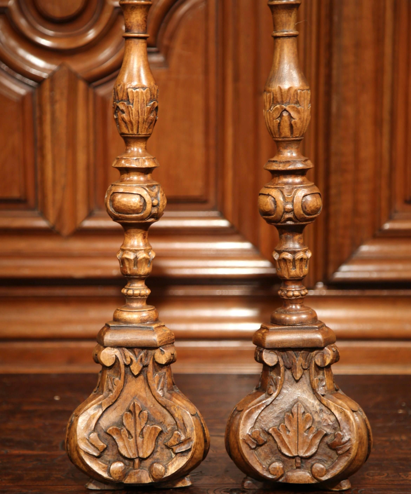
I'd like to know the width of the bulbous carved foot at pixel (298, 423).
16.1 cm
Tell me how far into the scene the carved leaf motif on base at pixel (135, 433) sits, measured from the camera.
101.6 cm
Quick one: is the carved leaf motif on base at pixel (135, 433) under 10 cm wide?
Yep
Report the depth value at the bulbous carved foot at pixel (298, 423).
101.6 cm
